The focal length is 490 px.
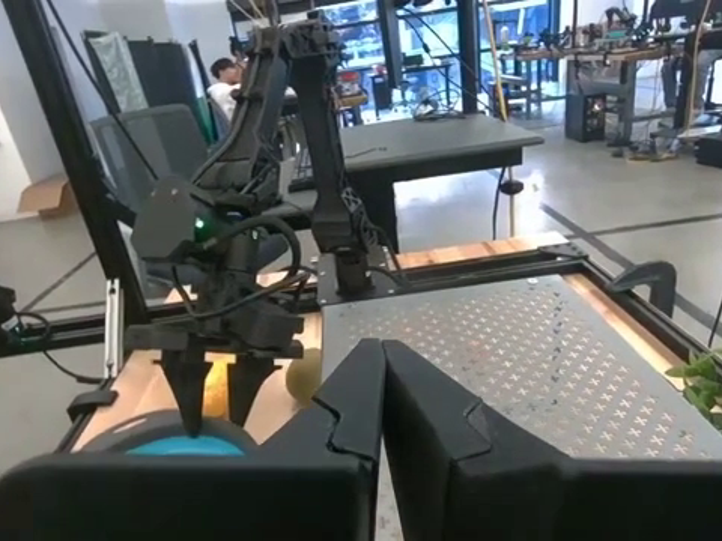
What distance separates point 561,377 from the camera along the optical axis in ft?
1.106

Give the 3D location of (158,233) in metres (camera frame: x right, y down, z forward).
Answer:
(-0.167, -0.030, 0.395)

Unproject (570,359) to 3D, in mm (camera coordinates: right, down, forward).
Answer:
(150, 64, 353)

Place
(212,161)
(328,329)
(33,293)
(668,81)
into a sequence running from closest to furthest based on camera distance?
(328,329) → (212,161) → (33,293) → (668,81)

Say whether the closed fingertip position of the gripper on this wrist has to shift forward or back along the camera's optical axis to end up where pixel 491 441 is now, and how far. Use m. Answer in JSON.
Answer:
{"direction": "back", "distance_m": 0.047}

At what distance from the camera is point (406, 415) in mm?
78

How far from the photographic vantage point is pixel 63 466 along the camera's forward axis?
1.28 inches

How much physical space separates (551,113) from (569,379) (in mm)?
6092

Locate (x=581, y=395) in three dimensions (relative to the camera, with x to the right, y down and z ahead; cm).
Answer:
(14.2, 8.1, 31.8)

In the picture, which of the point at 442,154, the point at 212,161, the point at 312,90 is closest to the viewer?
the point at 212,161

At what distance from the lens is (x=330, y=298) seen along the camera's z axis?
0.763 metres

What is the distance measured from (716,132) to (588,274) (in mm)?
4117

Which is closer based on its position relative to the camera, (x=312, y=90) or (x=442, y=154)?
(x=312, y=90)

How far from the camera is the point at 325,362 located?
378 mm

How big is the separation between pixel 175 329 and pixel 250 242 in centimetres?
10.9

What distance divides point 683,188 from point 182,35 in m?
5.037

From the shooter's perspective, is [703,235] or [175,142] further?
[703,235]

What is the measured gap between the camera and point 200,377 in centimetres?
43.4

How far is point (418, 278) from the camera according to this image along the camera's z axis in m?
0.824

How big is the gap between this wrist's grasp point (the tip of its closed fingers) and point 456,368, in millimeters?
262

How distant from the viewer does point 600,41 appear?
468.1cm

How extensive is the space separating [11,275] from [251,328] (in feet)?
13.206

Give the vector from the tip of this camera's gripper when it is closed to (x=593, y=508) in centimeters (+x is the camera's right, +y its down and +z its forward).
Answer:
(1.0, -0.2, -7.5)

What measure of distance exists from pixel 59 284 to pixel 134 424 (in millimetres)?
3387

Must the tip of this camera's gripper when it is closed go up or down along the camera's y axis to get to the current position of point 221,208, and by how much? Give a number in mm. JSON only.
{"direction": "up", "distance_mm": 76}

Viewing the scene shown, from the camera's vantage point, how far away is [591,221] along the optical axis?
10.322 feet

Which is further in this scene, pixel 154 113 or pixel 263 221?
pixel 154 113
